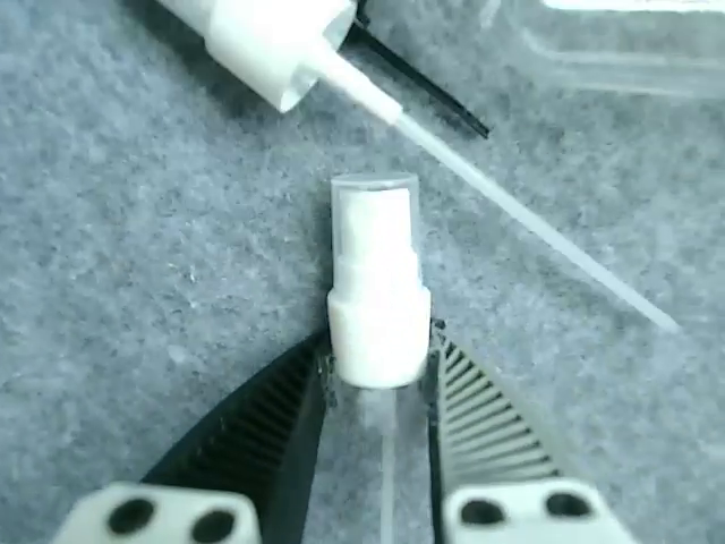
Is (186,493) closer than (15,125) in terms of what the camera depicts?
Yes

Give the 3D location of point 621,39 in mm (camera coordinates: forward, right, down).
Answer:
(103, 52, -47)

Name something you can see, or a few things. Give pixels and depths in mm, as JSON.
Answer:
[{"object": "carpet", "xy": [136, 249], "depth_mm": 114}]

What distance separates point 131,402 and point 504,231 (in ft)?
0.32

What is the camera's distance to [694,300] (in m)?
0.12

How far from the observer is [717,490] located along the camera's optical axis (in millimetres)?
136

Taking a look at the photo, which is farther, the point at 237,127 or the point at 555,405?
the point at 555,405

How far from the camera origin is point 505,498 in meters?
0.08

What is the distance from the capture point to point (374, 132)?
4.21 inches

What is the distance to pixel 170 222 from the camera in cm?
11.2

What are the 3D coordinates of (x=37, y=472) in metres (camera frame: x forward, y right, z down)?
(0.130, -0.082, 0.051)

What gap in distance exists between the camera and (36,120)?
0.346 feet

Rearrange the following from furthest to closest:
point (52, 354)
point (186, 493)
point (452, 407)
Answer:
point (52, 354)
point (452, 407)
point (186, 493)

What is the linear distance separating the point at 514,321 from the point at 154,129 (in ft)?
0.29

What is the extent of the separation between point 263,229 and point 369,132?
31mm

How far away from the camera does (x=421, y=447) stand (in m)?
0.13

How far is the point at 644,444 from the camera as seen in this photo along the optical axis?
131mm

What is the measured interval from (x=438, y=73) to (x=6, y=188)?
0.09 meters
